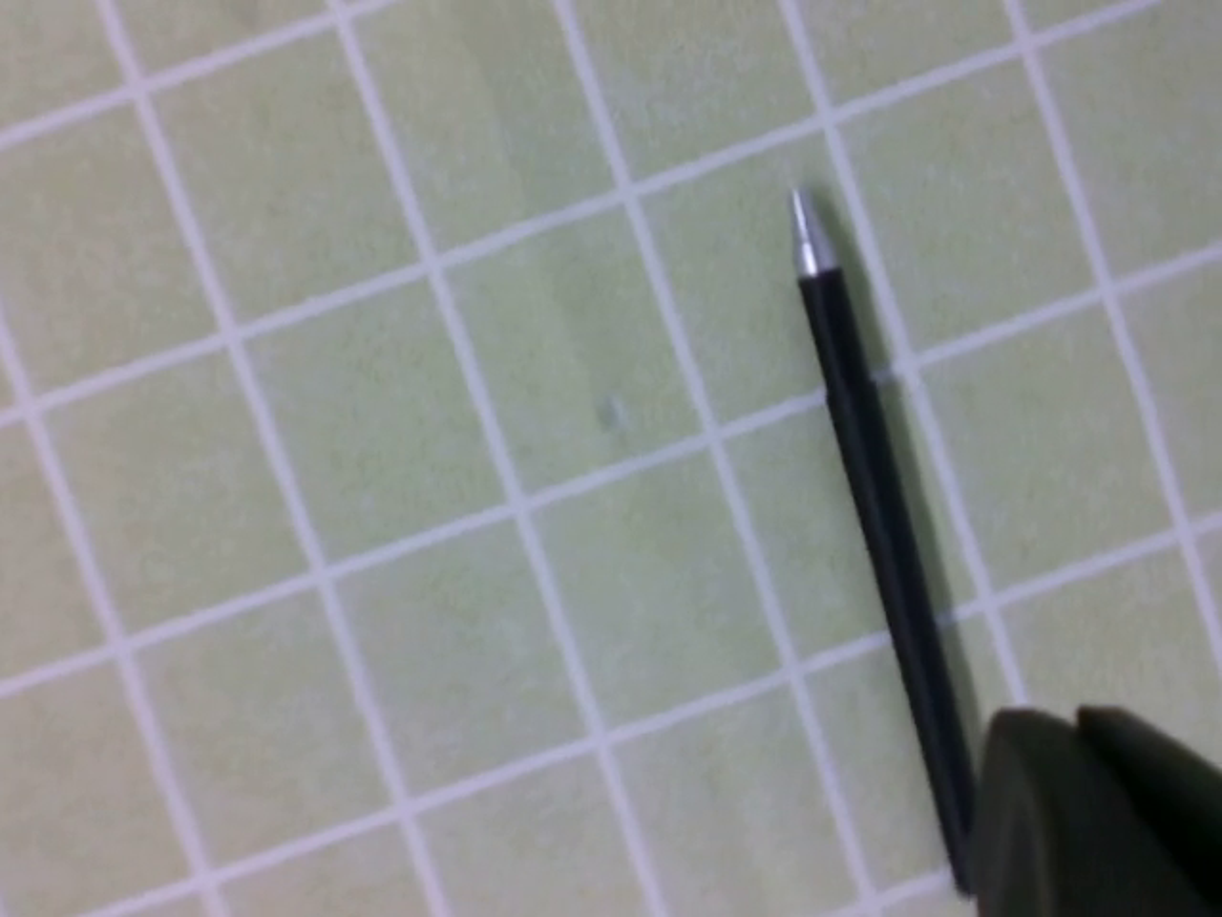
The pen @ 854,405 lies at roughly 8.6 inches from the camera.
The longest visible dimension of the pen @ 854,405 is 5.2 inches.
